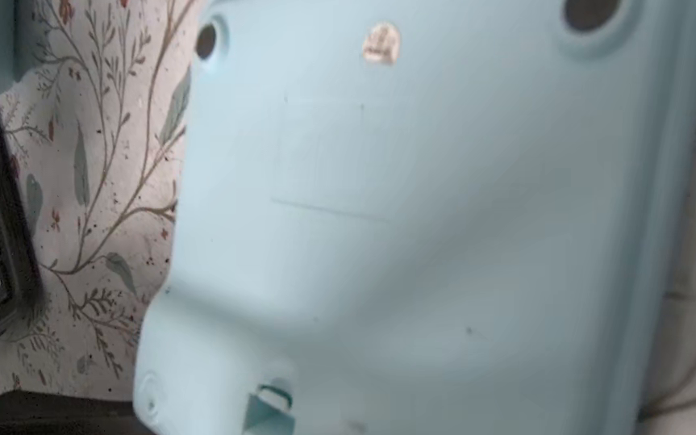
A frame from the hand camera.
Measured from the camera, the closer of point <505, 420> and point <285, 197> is point <505, 420>.
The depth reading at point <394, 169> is 0.10 metres.
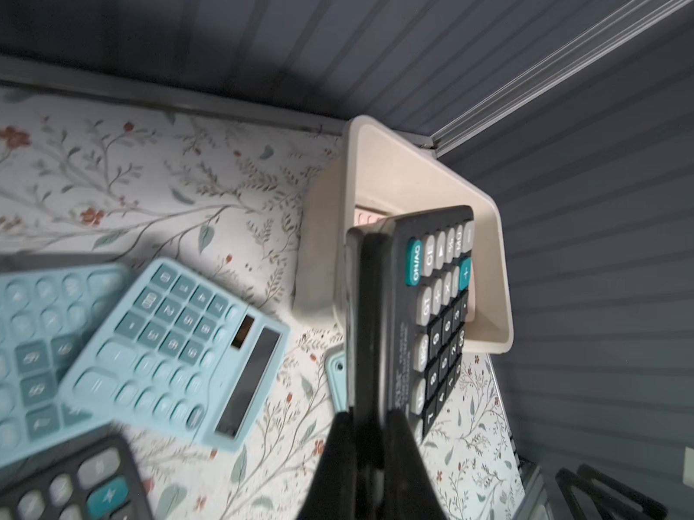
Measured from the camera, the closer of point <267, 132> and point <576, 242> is point <267, 132>.
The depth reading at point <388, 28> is 0.35 metres.
